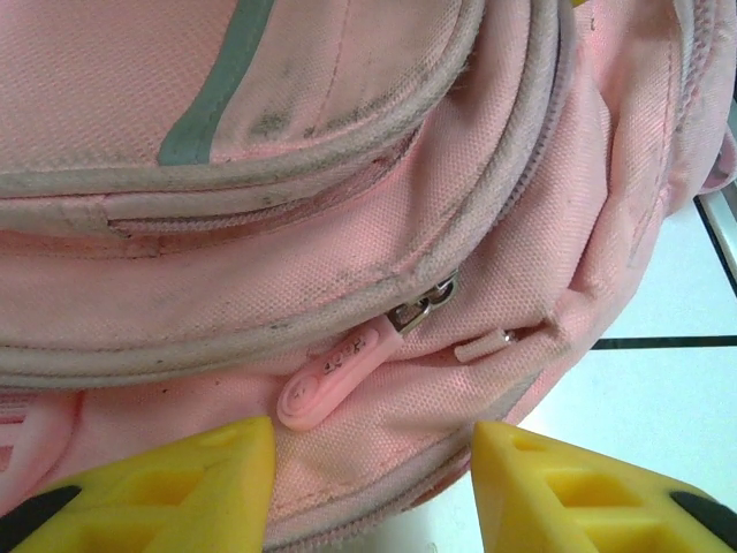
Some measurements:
Q1. Work out how far the point at (693, 220) is from the camera's viewpoint. Give it in inches. A rough figure will do.
A1. Approx. 7 inches.

Q2. camera to the point at (732, 383) distance pls
Give it in inches. A rough figure will do.
A2. Approx. 6 inches.

Q3. What is the distance between the camera and the point at (217, 225)? Give it in inches. A rough figure will do.
A3. Approx. 3 inches.

Q4. From where this photo was taken, how far away is the point at (357, 163)? Give it in inches. A rough figure will do.
A4. Approx. 3 inches.

Q5. the camera and the point at (529, 278) more than 5.4 inches apart?
A5. Nope.

Q6. How far does the point at (309, 54) lie from the point of view of this shot? Give it in inches. A rough figure will do.
A6. Approx. 4 inches.

Q7. Guess how far the point at (190, 168) is from the lens. Give it in inches. A rough figure will do.
A7. Approx. 3 inches.

Q8. Taking depth into account, what's the distance between the point at (217, 225) and the point at (732, 383)? Give it in inches. A rough figure will do.
A8. Approx. 7 inches.

